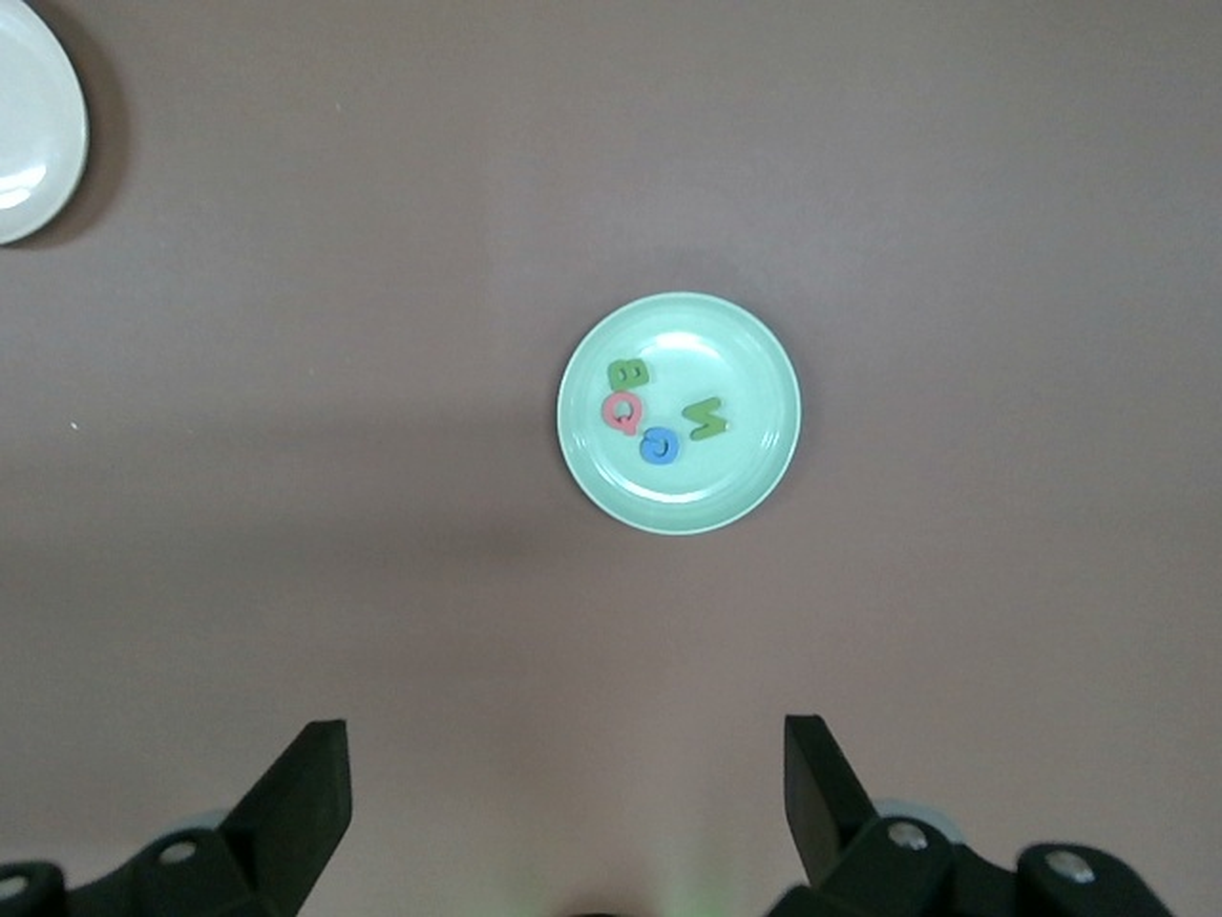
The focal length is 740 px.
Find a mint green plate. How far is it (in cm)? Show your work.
Pixel: (680, 402)
Edges: (558, 413), (799, 413)
Apparent size = 799 - 558 = 241 px
Real size ≈ 19.7 cm
Distance from the camera = focal length × real size / apparent size = 740 × 19.7 / 241 = 60.5 cm
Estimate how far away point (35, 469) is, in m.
0.64
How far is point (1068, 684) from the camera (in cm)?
66.6
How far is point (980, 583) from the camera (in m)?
0.65
